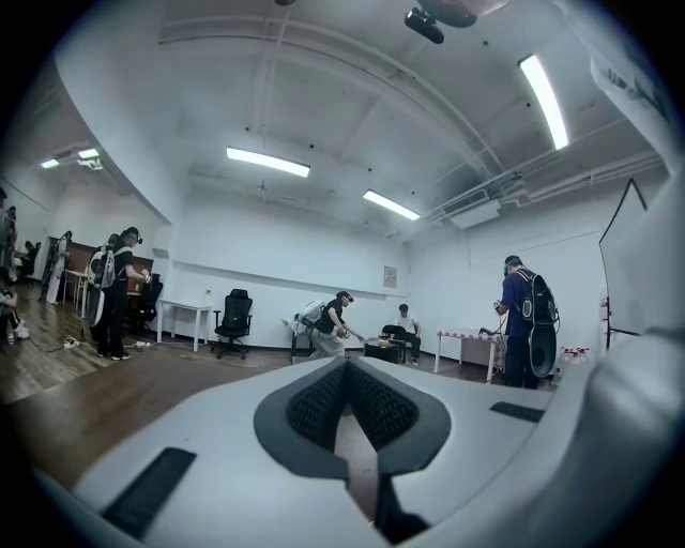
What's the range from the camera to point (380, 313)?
Its depth is about 4709mm.
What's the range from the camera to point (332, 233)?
Its depth is about 4336mm.
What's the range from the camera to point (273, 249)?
Its depth is about 3638mm.
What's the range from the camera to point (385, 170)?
Its depth is about 2947mm.
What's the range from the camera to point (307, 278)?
Its depth is about 3911mm.
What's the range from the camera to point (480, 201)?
Its depth is about 2560mm.
